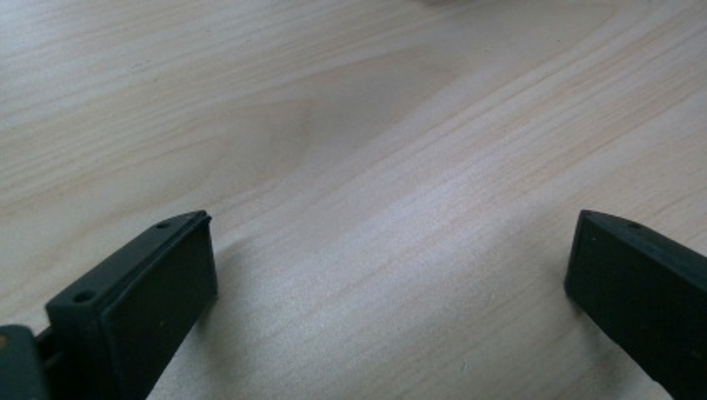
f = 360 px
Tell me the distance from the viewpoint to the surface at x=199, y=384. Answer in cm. 8.6 centimeters
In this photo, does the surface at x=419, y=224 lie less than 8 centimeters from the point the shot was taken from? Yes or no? no
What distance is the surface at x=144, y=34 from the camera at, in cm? 13.9 centimeters
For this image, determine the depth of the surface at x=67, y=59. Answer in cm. 13.3 centimeters
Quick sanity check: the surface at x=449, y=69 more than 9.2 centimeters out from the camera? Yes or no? yes
